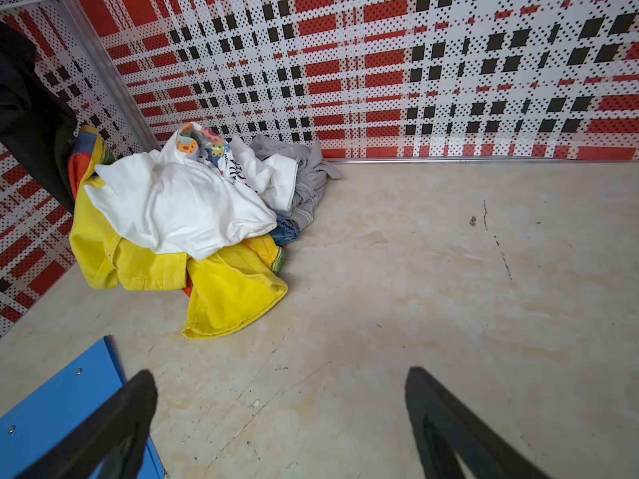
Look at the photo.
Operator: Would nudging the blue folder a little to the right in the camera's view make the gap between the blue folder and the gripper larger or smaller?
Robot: smaller
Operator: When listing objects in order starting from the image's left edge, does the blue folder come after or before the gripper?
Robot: before
